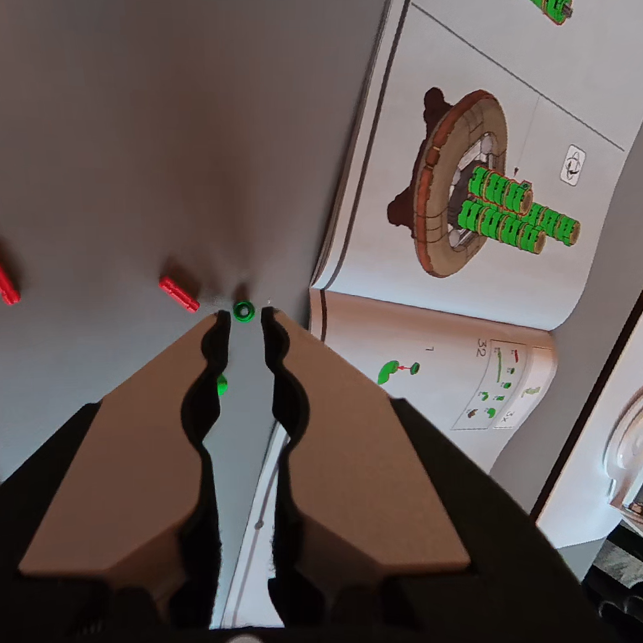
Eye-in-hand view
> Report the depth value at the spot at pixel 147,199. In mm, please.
131
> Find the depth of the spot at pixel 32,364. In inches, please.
4.8
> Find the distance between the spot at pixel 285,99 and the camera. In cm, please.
14.8
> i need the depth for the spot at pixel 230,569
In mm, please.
196
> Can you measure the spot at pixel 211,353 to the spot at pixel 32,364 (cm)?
5.9
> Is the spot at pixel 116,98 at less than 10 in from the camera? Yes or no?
Yes
